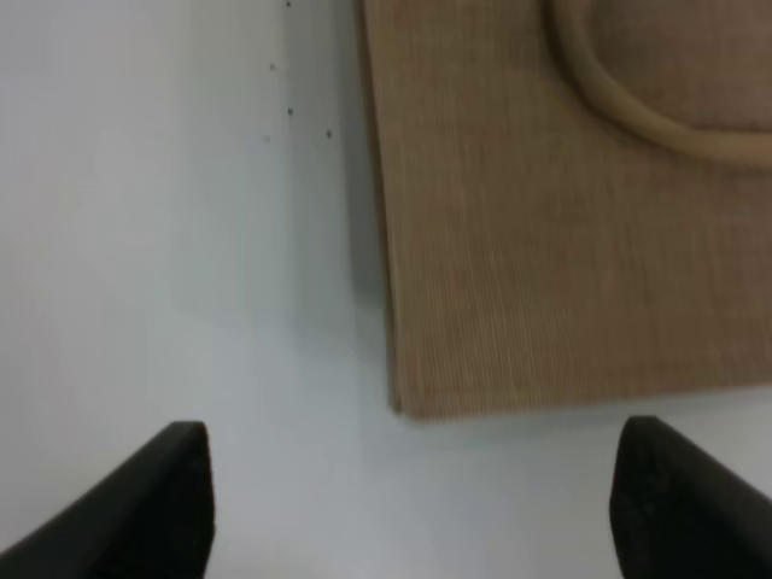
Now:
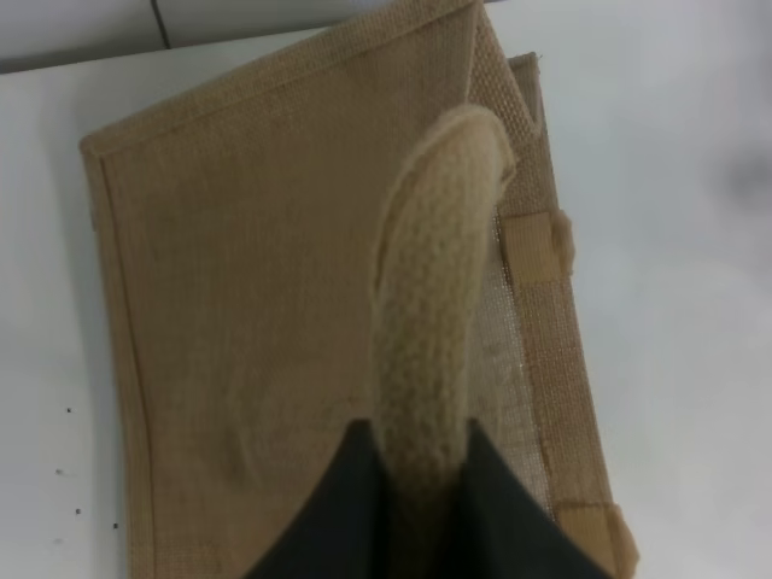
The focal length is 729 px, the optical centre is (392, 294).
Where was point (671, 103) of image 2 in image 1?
out of view
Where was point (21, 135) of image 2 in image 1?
out of view
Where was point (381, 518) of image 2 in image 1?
on the gripper
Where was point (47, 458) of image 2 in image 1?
out of view
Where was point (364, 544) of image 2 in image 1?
on the gripper
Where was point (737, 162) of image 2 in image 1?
out of view
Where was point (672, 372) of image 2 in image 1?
out of view
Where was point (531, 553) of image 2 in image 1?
on the gripper
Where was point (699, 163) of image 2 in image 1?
out of view
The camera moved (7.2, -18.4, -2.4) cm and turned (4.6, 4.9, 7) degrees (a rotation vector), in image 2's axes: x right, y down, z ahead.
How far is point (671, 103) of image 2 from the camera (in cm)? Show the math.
Same point in image 1: out of view, so can't triangulate
Depth by eye ≈ 35.3 cm
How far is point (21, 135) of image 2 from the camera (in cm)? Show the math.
Same point in image 1: out of view, so can't triangulate
Depth by eye ≈ 37.9 cm
